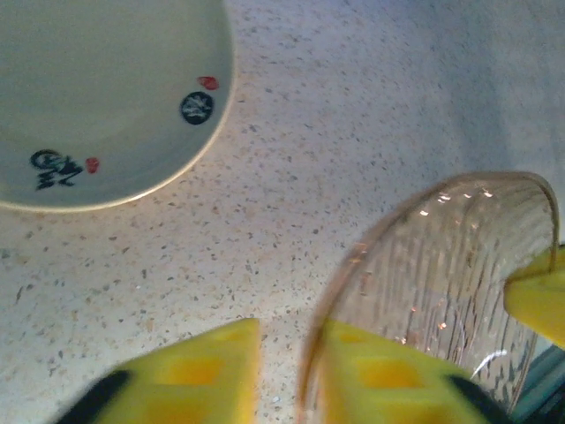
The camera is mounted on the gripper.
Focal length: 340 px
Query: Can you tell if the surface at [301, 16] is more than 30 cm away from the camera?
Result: No.
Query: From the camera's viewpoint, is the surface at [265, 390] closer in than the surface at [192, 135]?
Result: No.
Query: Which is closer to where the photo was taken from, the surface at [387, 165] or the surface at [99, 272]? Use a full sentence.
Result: From the camera's viewpoint, the closer of the surface at [387, 165] and the surface at [99, 272] is the surface at [99, 272].
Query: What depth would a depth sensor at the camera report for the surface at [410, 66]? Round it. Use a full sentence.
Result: Along the camera's viewing axis, the surface at [410, 66] is 27 cm out.
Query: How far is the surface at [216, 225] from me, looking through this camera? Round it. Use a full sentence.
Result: Measured from the camera, the surface at [216, 225] is 18 cm away.
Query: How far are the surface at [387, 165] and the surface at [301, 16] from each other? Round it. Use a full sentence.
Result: Going straight from the surface at [387, 165] to the surface at [301, 16] covers 12 cm.
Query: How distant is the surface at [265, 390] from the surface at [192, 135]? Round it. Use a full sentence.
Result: The distance from the surface at [192, 135] to the surface at [265, 390] is 15 cm.
